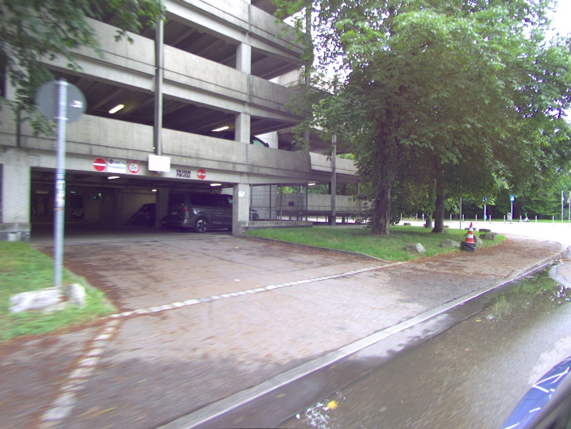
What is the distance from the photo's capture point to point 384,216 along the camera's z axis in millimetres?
15103

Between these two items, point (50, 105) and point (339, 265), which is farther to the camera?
point (339, 265)

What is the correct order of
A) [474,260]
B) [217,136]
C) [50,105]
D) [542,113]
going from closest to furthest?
[50,105] < [474,260] < [542,113] < [217,136]

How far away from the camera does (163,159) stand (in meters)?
11.8

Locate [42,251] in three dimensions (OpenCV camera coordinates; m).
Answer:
(-5.56, 0.82, 7.73)

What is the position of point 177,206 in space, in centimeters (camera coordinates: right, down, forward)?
(-504, -37, 1616)

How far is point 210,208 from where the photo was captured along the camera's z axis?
1676 centimetres

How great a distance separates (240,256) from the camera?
9.41 meters

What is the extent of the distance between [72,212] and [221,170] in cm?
2398

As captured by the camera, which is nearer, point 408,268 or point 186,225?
point 408,268

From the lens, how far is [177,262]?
8027 mm

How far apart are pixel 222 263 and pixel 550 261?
424 inches

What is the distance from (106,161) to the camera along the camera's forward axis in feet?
35.4

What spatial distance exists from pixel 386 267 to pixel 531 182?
10826 mm

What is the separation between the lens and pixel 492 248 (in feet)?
46.8

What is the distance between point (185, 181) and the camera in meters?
19.6

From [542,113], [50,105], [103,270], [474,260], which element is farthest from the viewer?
[542,113]

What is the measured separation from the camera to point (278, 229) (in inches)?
593

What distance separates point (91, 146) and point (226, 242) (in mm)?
5174

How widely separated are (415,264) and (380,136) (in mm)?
6776

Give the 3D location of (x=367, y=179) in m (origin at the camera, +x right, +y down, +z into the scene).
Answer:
(4.47, -1.88, 19.97)

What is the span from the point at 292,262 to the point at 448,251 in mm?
6287

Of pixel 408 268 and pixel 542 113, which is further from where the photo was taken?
pixel 542 113
